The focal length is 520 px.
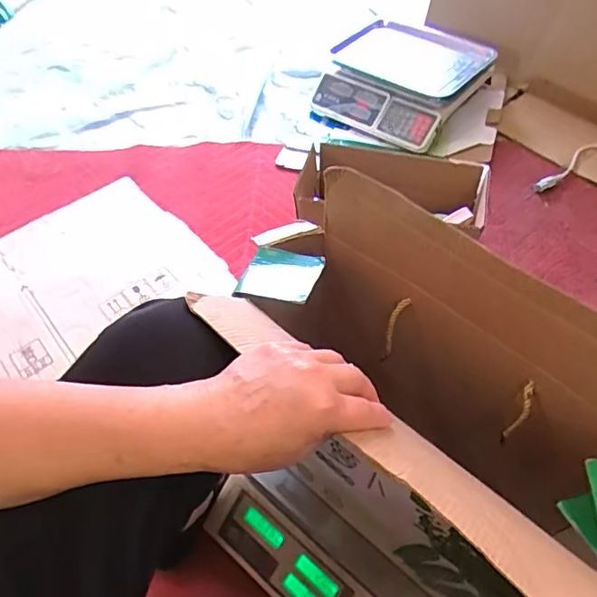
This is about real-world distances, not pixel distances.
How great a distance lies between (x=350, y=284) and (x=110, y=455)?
1.114ft

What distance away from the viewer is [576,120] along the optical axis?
1.322 meters

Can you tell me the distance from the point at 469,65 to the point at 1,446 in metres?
1.240

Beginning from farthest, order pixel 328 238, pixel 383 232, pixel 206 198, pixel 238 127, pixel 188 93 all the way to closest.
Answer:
pixel 188 93, pixel 238 127, pixel 206 198, pixel 328 238, pixel 383 232

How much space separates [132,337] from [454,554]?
0.334m

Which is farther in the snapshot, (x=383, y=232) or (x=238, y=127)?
(x=238, y=127)

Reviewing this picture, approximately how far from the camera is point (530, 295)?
0.392 m

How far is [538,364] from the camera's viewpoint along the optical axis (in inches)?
17.58

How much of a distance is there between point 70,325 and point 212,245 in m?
0.309

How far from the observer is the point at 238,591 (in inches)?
25.80

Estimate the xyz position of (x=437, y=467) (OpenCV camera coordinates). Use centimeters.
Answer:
(9.3, 11.3, 34.8)

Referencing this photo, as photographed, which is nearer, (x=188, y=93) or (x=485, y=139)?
(x=485, y=139)

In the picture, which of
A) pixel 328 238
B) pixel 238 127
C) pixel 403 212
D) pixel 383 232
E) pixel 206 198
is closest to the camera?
pixel 403 212

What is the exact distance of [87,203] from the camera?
1121 millimetres

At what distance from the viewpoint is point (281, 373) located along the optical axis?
31.5 cm

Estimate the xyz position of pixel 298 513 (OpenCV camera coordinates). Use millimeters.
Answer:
(-1, 259, 624)

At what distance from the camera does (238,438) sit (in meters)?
0.301

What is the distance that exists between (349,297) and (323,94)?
86.6 cm

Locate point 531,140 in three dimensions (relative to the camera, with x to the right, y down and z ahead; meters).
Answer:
(0.615, -0.417, 1.370)

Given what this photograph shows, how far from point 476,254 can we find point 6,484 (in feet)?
1.160

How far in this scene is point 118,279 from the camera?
1.005 meters

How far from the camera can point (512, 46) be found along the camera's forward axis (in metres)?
1.263
